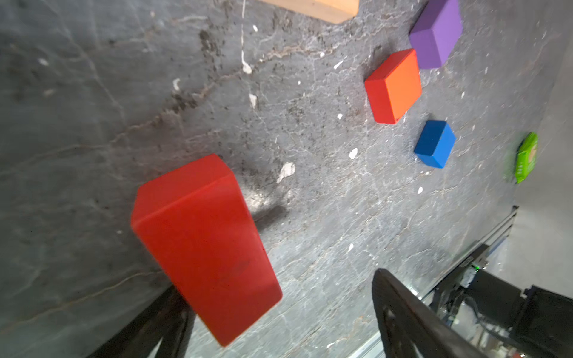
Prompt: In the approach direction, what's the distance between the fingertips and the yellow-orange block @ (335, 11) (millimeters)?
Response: 47 mm more.

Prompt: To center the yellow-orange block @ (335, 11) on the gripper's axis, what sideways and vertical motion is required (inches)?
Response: Move the gripper 0.9 in right and 4.2 in up.

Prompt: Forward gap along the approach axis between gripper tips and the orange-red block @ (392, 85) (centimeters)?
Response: Still 6.1 cm.

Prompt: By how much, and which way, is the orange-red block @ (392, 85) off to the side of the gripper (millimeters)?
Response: About 62 mm right.

